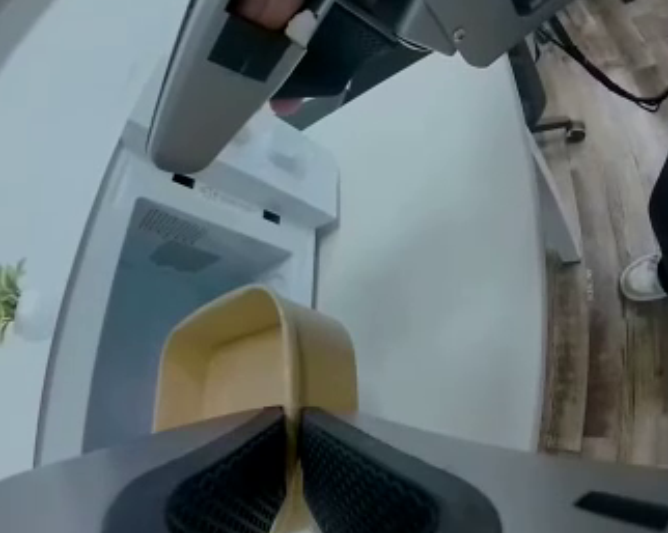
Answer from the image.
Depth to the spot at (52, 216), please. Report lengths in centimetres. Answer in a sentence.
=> The spot at (52, 216) appears at a camera distance of 43.1 cm.
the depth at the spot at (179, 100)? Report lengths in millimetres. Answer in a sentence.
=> Relative to the camera, the spot at (179, 100) sits at a depth of 84 mm.
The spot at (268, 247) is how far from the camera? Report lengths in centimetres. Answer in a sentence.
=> The spot at (268, 247) sits 32.9 cm from the camera.
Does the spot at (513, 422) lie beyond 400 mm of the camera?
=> no
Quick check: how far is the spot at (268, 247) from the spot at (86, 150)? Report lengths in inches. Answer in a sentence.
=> The spot at (86, 150) lies at a distance from the spot at (268, 247) of about 19.1 in.
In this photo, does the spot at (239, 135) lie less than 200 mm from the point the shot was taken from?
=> no
